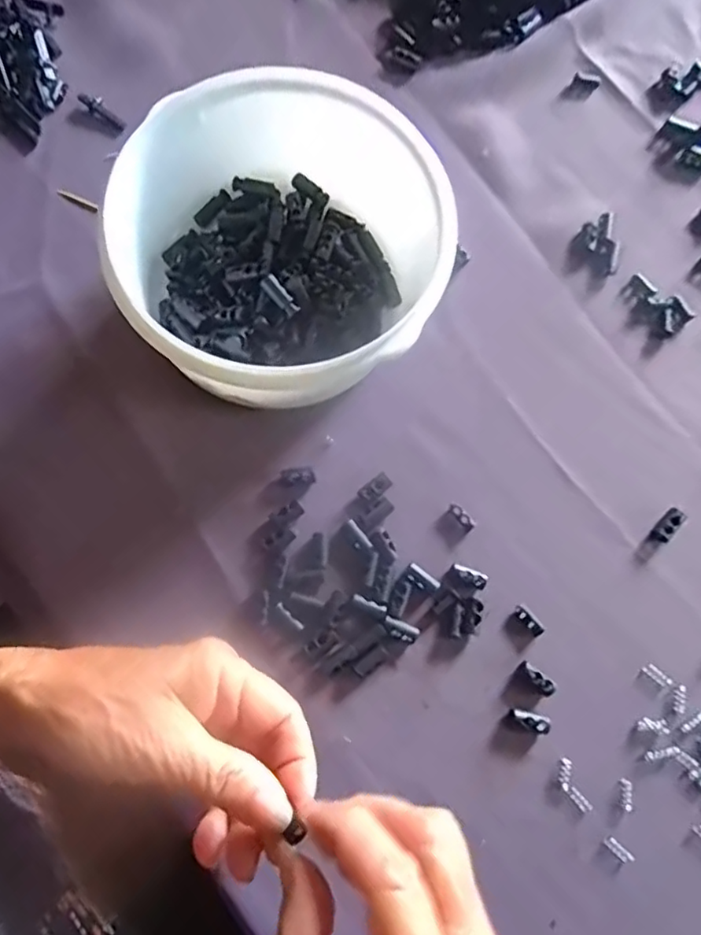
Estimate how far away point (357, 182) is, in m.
0.27
